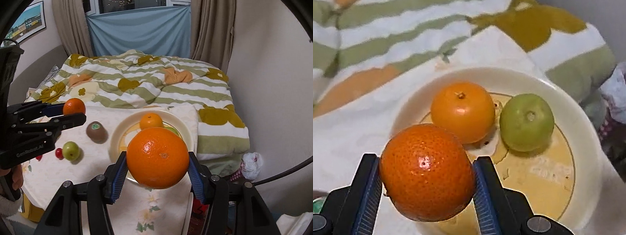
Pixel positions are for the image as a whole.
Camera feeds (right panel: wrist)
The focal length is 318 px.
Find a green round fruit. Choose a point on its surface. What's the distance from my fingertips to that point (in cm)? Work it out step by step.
Where the fingertips would meet: at (427, 165), depth ≈ 13.1 cm
Green round fruit: at (527, 122), depth ≈ 26.1 cm
Ahead = object depth - fingertip depth = 26.1 - 13.1 = 13.0 cm
Right of the fingertips ≈ 8.5 cm
Down from the fingertips ≈ -0.1 cm
Straight-line distance = √(ahead² + right² + down²) = √(13.0² + 8.5² + (-0.1)²) = 15.5 cm
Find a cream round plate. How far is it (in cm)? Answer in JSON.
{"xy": [582, 122], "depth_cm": 28.2}
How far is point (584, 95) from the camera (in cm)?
53.6
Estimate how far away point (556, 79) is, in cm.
51.6
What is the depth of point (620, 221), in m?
0.238
